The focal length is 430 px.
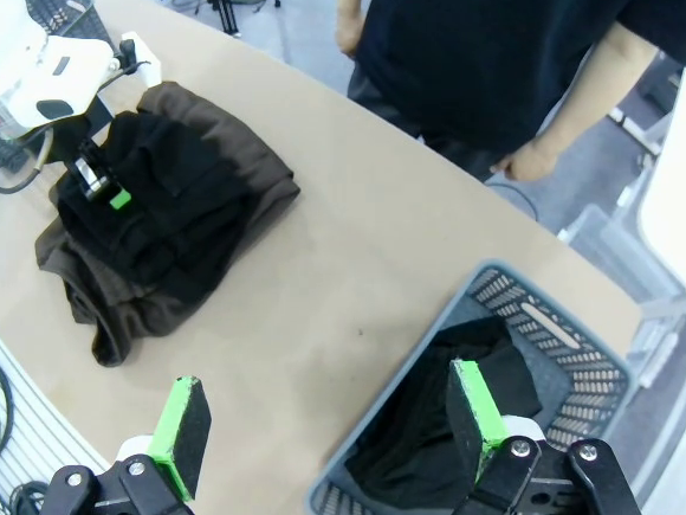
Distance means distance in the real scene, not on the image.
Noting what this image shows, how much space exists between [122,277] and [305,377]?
0.24m

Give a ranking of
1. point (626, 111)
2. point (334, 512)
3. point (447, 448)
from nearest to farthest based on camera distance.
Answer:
1. point (447, 448)
2. point (334, 512)
3. point (626, 111)

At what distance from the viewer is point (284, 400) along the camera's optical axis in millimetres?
489

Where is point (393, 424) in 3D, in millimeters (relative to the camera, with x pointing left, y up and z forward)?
(-49, -164, 401)

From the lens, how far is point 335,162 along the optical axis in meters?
0.56

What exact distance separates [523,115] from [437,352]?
1.248 ft

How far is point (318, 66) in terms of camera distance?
161.0 centimetres

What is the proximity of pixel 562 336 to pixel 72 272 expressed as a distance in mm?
575

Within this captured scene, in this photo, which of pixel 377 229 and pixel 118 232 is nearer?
pixel 118 232

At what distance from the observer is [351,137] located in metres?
0.57

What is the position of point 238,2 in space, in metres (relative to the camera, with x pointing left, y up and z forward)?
(0.478, 1.164, 1.696)

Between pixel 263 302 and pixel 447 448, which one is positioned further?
pixel 263 302

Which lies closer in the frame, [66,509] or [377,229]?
[66,509]

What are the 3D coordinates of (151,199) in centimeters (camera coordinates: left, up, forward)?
(21.0, 6.5, 44.0)

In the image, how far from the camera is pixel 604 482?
0.245 feet

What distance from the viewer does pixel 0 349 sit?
634 mm

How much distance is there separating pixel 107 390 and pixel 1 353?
15.01 inches

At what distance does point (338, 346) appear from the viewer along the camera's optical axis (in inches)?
19.86

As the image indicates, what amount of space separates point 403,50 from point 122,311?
0.52 m

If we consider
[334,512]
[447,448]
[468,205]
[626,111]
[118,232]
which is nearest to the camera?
[447,448]

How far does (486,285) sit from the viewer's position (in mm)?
452

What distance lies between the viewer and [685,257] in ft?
1.76

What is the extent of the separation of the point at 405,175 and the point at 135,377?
43.7cm
